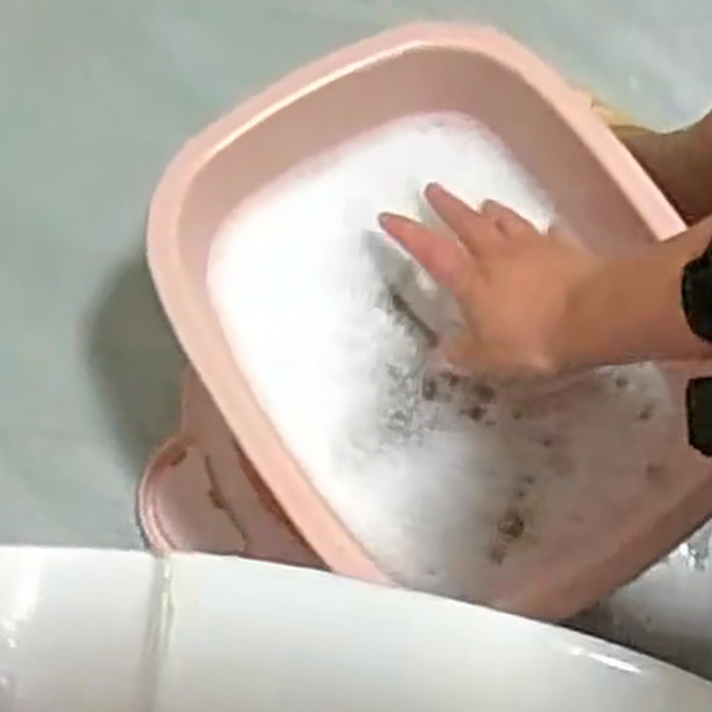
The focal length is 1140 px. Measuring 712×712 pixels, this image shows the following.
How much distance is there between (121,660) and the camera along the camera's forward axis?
16.55 inches

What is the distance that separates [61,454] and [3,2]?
0.388 meters

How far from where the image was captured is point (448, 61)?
2.367ft

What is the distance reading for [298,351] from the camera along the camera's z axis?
72.2 centimetres

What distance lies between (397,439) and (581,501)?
120 mm

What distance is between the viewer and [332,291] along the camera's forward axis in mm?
739

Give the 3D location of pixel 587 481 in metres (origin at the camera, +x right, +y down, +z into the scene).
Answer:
(0.144, 0.078, 0.703)

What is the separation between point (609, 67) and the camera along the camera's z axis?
3.232 feet

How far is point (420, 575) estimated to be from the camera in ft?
2.257

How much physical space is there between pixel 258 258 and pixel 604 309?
0.832 feet

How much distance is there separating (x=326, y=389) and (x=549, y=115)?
0.727 feet

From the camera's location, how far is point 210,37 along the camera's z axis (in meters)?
1.017

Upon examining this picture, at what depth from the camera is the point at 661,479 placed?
696 mm

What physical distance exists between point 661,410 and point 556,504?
0.088 metres

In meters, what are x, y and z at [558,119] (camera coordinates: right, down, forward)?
(0.127, -0.148, 0.719)

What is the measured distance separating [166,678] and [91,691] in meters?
0.028

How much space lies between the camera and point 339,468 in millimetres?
706

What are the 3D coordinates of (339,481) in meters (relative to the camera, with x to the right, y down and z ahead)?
(-0.010, 0.077, 0.702)
